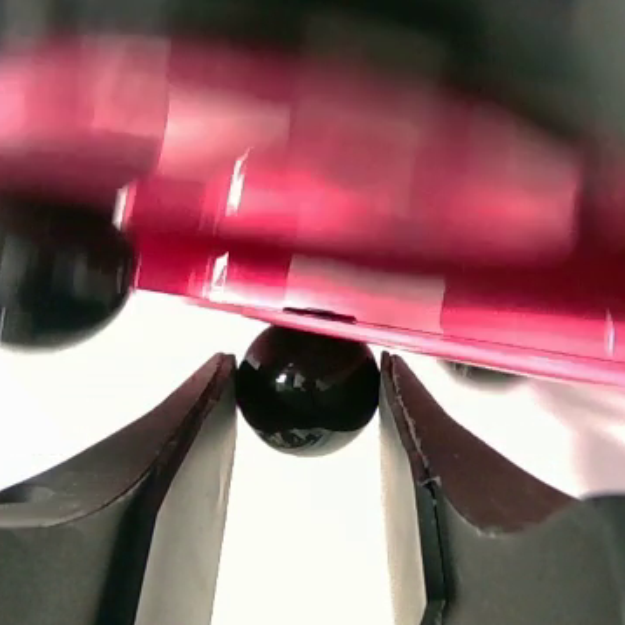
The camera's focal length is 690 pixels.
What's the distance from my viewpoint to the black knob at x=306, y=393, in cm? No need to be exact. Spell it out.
thirteen centimetres
